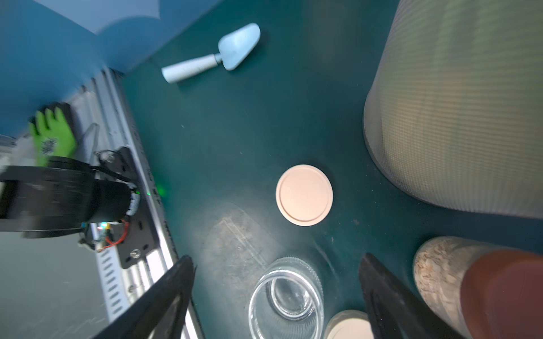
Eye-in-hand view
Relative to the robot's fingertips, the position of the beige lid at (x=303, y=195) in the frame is higher.
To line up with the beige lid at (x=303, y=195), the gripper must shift right.
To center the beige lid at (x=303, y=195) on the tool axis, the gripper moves 44 millimeters to the right and 76 millimeters down.
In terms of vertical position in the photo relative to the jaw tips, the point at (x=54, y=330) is further down.
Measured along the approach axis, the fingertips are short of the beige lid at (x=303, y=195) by 159 millimeters.
